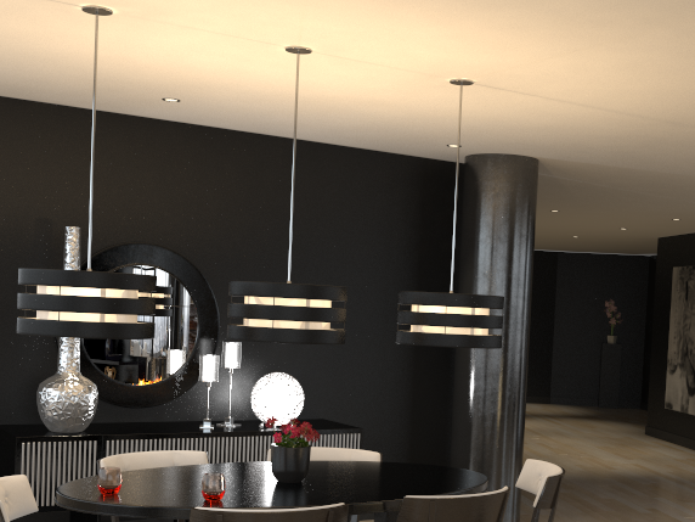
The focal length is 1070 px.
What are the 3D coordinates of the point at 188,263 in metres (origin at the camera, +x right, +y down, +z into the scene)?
(-1.04, 0.02, 7.26)

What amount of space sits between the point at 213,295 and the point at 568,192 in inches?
158

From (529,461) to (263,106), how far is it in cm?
260

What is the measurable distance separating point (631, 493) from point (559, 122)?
177 inches

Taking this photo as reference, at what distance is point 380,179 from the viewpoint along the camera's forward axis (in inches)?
315

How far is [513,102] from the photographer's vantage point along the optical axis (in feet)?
19.3

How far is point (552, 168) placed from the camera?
27.5 ft

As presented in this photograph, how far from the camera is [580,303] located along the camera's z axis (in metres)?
18.9

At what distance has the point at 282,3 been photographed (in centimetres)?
427

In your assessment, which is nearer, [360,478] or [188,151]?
[360,478]

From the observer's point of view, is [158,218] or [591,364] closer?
[158,218]

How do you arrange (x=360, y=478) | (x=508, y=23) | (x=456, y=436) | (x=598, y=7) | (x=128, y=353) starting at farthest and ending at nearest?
(x=456, y=436), (x=128, y=353), (x=360, y=478), (x=508, y=23), (x=598, y=7)

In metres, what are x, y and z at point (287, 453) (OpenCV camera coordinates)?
(-0.27, 0.87, 4.86)

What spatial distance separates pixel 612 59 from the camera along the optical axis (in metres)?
4.76

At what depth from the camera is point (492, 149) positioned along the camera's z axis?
24.9 feet

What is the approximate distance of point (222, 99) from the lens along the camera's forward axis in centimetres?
637

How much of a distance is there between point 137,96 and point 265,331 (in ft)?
7.64

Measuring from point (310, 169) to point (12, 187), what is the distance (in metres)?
2.01

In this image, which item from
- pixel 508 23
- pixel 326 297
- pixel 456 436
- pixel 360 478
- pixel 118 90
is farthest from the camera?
pixel 456 436

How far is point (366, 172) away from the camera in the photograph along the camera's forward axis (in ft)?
26.1

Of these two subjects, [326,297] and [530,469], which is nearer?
[326,297]

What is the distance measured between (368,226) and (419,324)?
284cm

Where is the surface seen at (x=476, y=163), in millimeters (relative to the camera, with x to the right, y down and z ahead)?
(944, -705, 7853)
